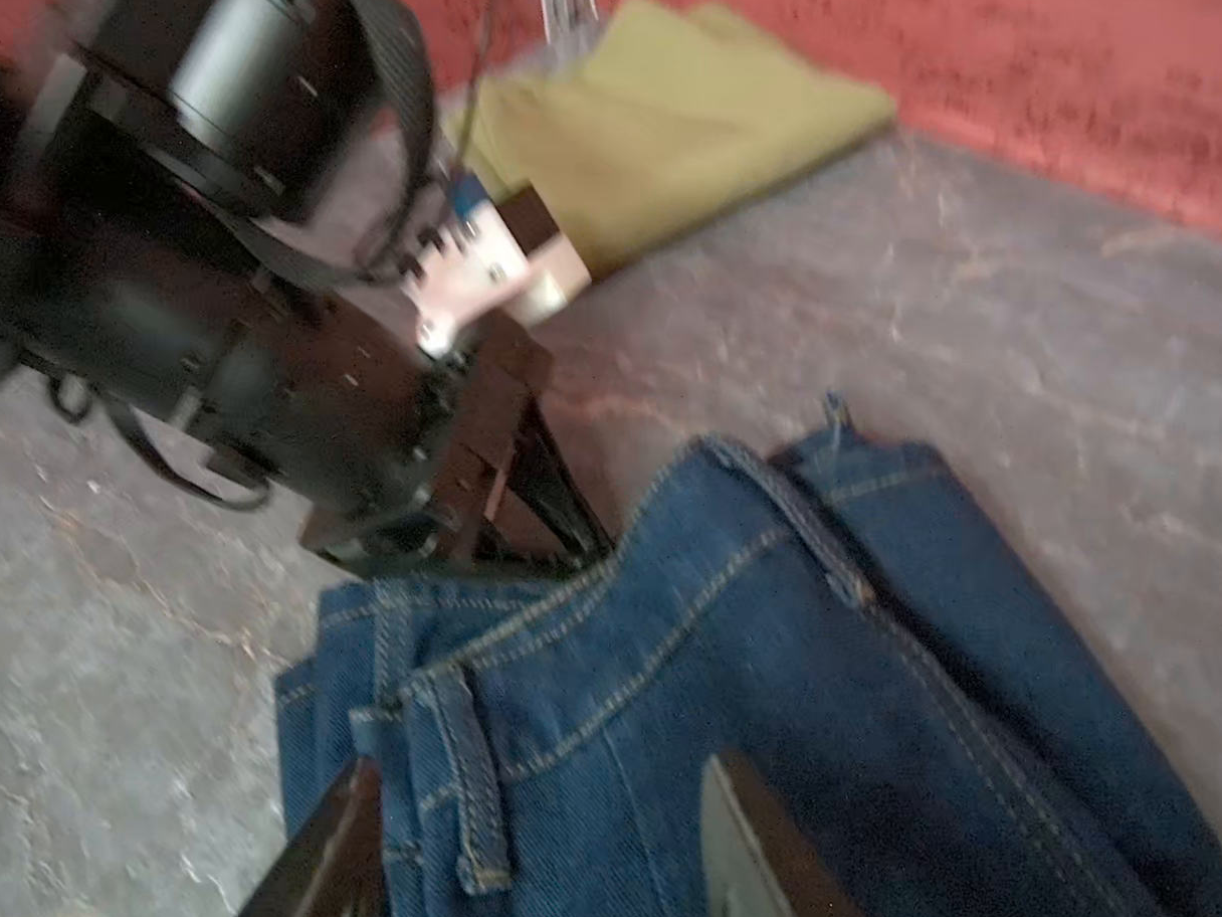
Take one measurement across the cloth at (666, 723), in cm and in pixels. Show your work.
Physical size ≈ 26.3 cm
Edges: (277, 723), (1139, 723)
Size in the image = 1139 - 277 = 862 px
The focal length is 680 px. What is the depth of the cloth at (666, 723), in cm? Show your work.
Depth = focal length · physical size / size in the image = 680 · 26.3 / 862 = 20.7 cm
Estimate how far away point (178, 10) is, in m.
0.146
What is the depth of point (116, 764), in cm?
25.7
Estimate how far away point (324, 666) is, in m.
0.236
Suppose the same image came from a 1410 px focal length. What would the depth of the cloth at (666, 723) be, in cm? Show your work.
Depth = focal length · physical size / size in the image = 1410 · 26.3 / 862 = 43.0 cm
